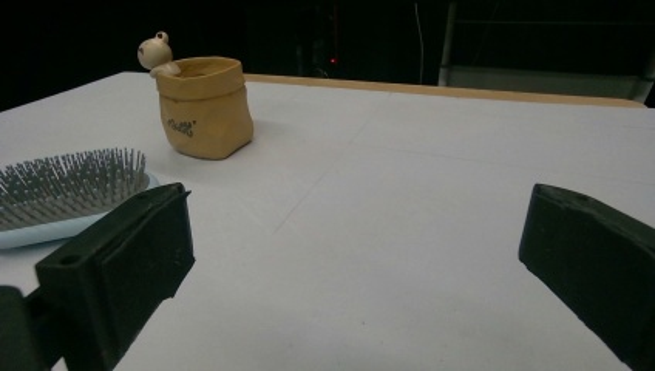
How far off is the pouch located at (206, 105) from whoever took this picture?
around 28.2 centimeters
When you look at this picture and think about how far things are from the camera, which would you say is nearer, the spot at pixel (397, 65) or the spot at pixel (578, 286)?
the spot at pixel (578, 286)
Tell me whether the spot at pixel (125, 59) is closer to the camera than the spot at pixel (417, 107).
no
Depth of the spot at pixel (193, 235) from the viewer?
around 22.5 centimeters
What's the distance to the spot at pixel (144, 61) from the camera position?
around 27.9 centimeters
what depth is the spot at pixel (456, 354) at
around 14.9 centimeters
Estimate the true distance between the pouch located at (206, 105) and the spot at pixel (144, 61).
around 6.3 centimeters
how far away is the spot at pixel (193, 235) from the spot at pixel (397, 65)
around 163.2 centimeters
